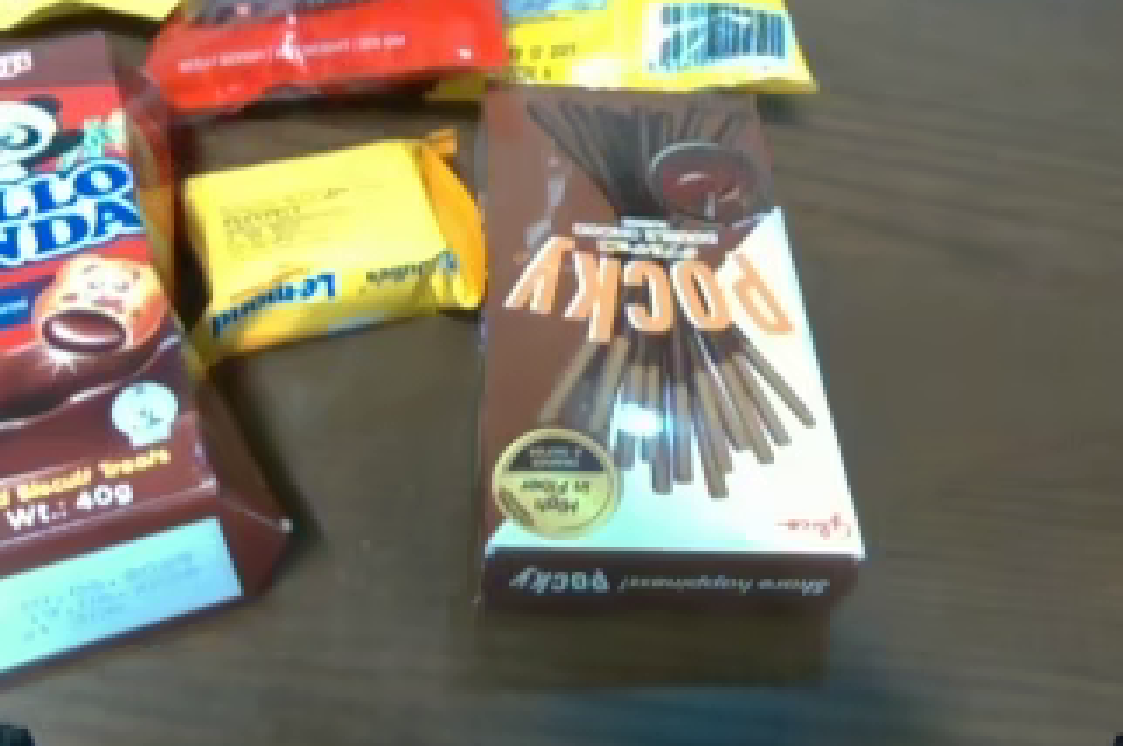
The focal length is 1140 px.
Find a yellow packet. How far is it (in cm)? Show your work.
Location: (336, 231)
Opposite edges: (204, 269), (474, 215)
Span in pixels = √((474 − 204)² + (269 − 215)²) = 275 px
Real span ≈ 6.4 cm
Depth = focal length × real span / span in pixels = 1140 × 6.4 / 275 = 26.5 cm
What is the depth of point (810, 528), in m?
0.221
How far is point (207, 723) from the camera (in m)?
0.215
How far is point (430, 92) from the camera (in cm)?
31.7
